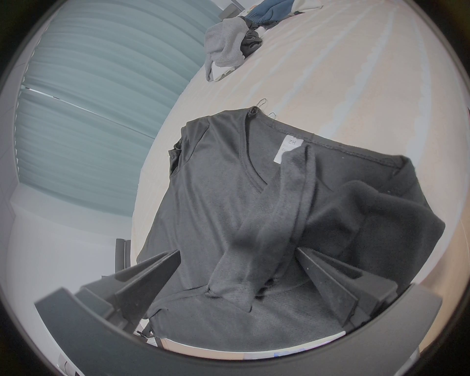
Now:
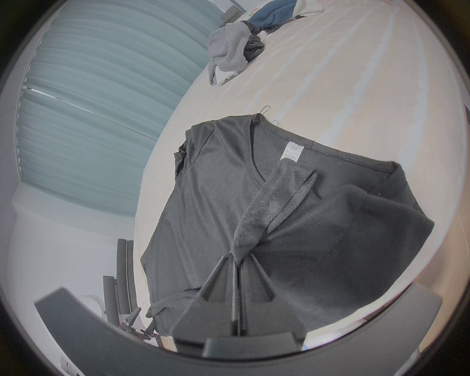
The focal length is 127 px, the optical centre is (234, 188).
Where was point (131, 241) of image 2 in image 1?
[128, 241]
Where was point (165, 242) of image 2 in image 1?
[159, 242]
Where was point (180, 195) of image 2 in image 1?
[174, 194]
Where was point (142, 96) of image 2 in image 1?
[139, 94]
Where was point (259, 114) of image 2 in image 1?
[255, 107]
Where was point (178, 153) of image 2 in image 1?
[173, 150]
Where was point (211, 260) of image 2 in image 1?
[204, 263]
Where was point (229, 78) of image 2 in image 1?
[226, 73]
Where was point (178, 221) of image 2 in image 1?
[172, 221]
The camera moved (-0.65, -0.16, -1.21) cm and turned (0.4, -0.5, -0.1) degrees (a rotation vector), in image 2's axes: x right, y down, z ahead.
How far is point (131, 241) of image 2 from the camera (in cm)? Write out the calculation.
Same point in image 1: (128, 241)
Lens distortion: too large to triangulate
Depth by eye ~ 170.8 cm
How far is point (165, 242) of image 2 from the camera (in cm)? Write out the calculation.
Same point in image 1: (159, 242)
Lens distortion: too large to triangulate
Depth by eye ~ 28.9 cm
